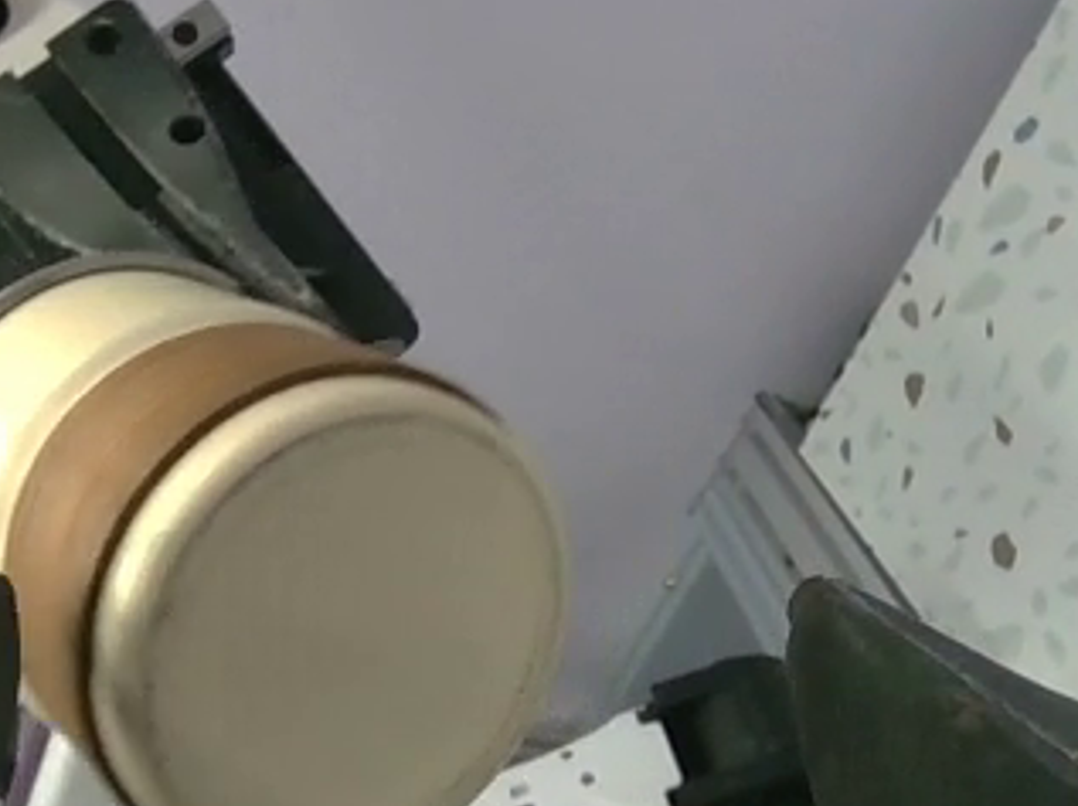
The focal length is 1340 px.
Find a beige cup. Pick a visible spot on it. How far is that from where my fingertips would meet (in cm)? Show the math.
Where the fingertips would meet: at (402, 603), depth ≈ 14.9 cm
Beige cup: at (277, 549), depth ≈ 15.2 cm
Ahead = object depth - fingertip depth = 15.2 - 14.9 = 0.3 cm
Right of the fingertips ≈ -1.4 cm
Down from the fingertips ≈ -0.6 cm
Distance = √(ahead² + right² + down²) = √(0.3² + (-1.4)² + (-0.6)²) = 1.6 cm
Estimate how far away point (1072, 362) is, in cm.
60.9
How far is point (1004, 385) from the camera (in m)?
0.645
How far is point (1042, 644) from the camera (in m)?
0.590
